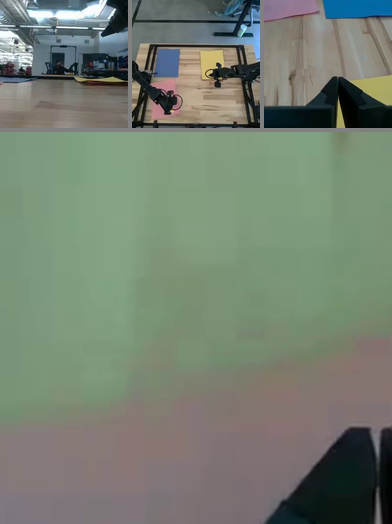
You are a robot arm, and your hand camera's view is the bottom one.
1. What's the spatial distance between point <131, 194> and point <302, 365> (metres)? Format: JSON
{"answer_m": 0.052}
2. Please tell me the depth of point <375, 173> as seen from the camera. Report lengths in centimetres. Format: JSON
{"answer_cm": 13.8}
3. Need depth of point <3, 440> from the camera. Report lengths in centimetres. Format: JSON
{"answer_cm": 13.1}
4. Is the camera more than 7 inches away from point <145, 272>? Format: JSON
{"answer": false}
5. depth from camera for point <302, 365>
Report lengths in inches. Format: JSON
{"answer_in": 5.2}
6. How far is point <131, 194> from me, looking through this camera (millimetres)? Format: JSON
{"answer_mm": 139}
